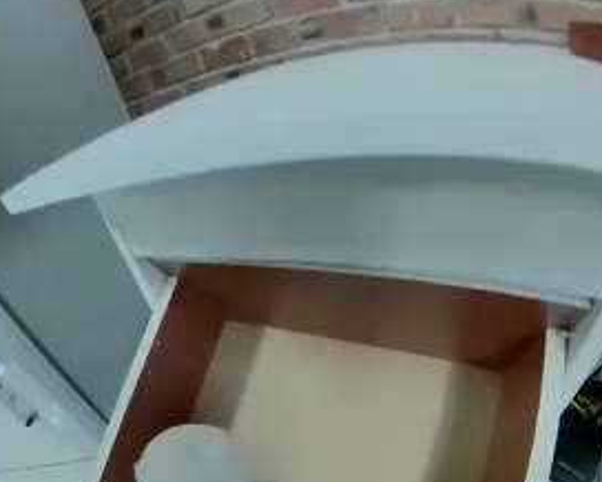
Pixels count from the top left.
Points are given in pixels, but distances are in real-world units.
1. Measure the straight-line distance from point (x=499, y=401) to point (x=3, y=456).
1428 mm
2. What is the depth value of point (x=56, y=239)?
551 mm
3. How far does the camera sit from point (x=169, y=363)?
282 mm
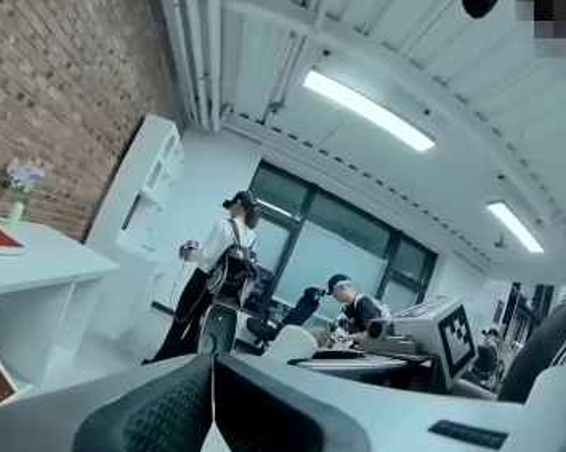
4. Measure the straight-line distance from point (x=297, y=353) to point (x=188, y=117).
3734 mm
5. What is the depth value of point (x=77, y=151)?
1229 mm
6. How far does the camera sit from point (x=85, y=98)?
1101 mm
